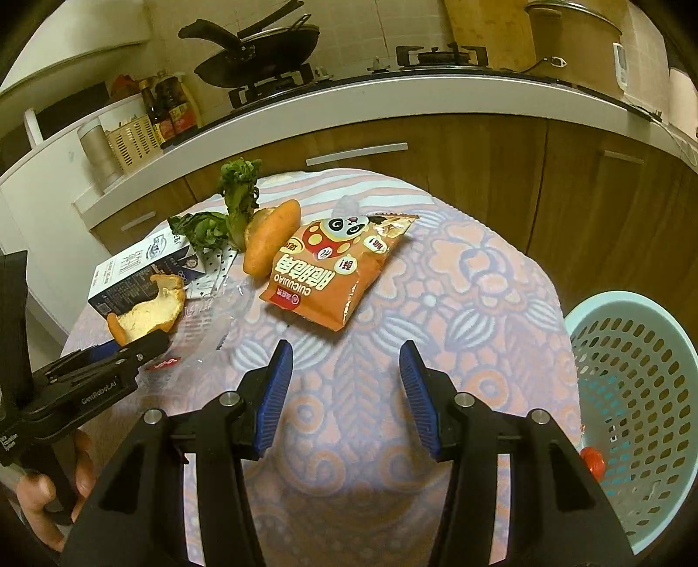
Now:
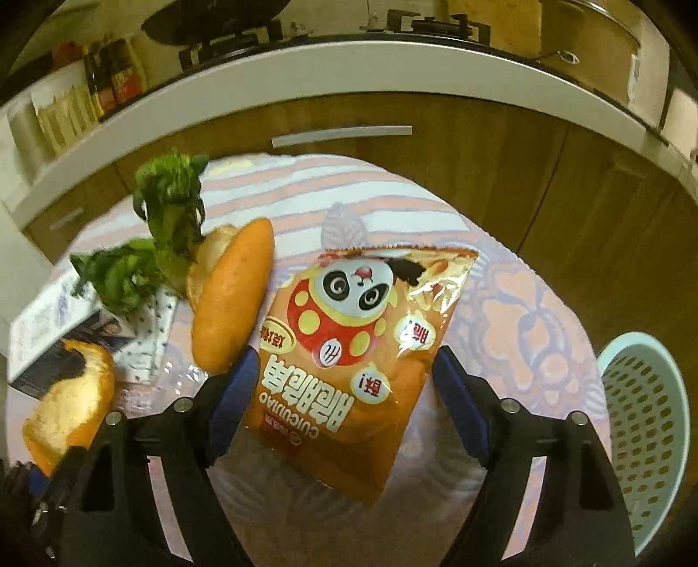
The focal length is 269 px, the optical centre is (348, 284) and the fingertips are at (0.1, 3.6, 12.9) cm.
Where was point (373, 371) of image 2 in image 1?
[349, 257]
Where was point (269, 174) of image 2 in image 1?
[302, 182]
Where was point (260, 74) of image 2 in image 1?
[295, 112]
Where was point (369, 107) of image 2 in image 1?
[377, 131]
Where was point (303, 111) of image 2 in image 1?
[328, 138]
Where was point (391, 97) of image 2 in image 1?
[391, 122]
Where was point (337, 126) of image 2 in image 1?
[354, 148]
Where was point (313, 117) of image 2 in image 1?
[335, 142]
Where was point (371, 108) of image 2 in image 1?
[379, 132]
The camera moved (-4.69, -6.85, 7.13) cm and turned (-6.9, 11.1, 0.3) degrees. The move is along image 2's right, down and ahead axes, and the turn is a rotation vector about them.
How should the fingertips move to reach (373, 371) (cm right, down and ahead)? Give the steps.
Same point in image 1: (349, 257)
Lens distortion: small
Corrected for the turn = (349, 257) rotated by (6.9, -11.1, -0.3) degrees = (295, 223)
Disparity in y = 223 - 371 = -148 px
Pixels from centre = 223 - 284 = -61 px
Depth = (focal length * move down - pixels from centre * move ahead) / disparity = (269 * (-6.85) - (-61) * 7.13) / (-148) = (-1842.65 - (-434.93)) / (-148) = -1407.72 / (-148) = 9.5 cm
Right of the camera = (x - centre x) * depth / focal length = (373 - 348) * 9.5 / 269 = 0.9 cm
Down from the camera = (y - centre y) * depth / focal length = (371 - 284) * 9.5 / 269 = 3.1 cm
Offset = (right, down, depth) - fingertips = (0.9, 3.1, 9.5) - (0.1, 3.6, 12.9) = (0.8, -0.5, -3.4) cm
Between the fingers? maybe
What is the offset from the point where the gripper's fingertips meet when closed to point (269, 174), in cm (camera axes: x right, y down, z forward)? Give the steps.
Same point in image 1: (302, 182)
Lens distortion: small
Corrected for the turn = (302, 182) rotated by (6.9, -11.1, -0.3) degrees = (241, 136)
Disparity in y = 136 - 174 = -38 px
Pixels from centre = 136 - 284 = -148 px
Depth = (focal length * move down - pixels from centre * move ahead) / disparity = (269 * (-6.85) - (-148) * 7.13) / (-38) = (-1842.65 - (-1055.24)) / (-38) = -787.41 / (-38) = 20.7 cm
Right of the camera ≈ -6.6 cm
Down from the camera ≈ -9.3 cm
Offset = (right, down, depth) - fingertips = (-6.6, -9.3, 20.7) - (0.1, 3.6, 12.9) = (-6.7, -12.9, 7.8) cm
Between the fingers? no
